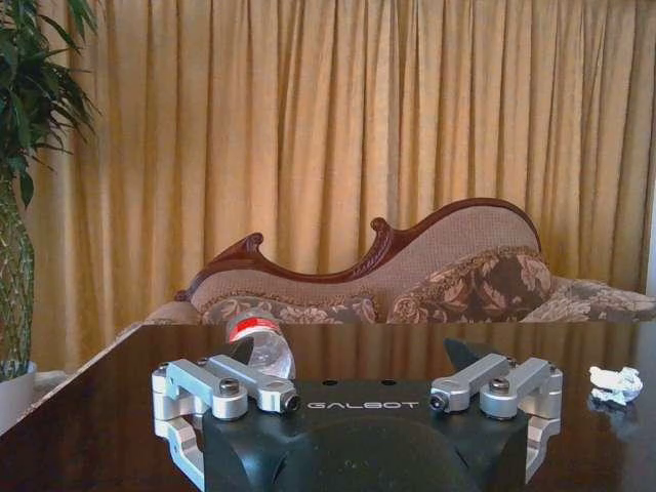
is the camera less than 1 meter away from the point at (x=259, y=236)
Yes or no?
no

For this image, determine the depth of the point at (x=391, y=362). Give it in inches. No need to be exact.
19 inches

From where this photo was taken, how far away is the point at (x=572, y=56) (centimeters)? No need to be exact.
246 centimeters

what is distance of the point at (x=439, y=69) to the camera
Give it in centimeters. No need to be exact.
236 centimeters

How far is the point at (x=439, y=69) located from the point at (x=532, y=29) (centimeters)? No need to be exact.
65 centimeters

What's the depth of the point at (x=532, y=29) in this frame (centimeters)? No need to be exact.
242 centimeters

